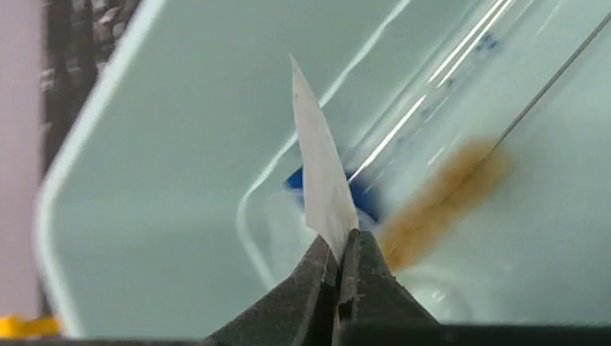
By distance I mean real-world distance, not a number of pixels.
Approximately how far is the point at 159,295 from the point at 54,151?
1.229ft

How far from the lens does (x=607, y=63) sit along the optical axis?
232 mm

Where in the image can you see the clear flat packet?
(321, 163)

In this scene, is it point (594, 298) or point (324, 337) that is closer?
point (324, 337)

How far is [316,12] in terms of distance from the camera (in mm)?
257

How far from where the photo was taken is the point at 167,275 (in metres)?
0.29

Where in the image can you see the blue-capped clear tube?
(461, 51)

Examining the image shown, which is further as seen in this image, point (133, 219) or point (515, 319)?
point (133, 219)

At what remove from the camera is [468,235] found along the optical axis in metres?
0.28

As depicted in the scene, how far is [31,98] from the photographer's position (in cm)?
64.9

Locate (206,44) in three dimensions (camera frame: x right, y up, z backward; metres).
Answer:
(-0.040, 0.053, -0.246)

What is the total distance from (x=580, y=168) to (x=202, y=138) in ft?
0.57

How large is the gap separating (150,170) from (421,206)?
132mm

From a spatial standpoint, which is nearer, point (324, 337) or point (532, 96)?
point (324, 337)

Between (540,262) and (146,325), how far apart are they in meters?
0.18

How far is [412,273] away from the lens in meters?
0.30

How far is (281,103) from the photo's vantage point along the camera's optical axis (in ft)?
0.96

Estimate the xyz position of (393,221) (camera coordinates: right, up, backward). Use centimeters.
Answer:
(4.6, -2.5, -29.7)

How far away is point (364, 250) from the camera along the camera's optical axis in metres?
0.12
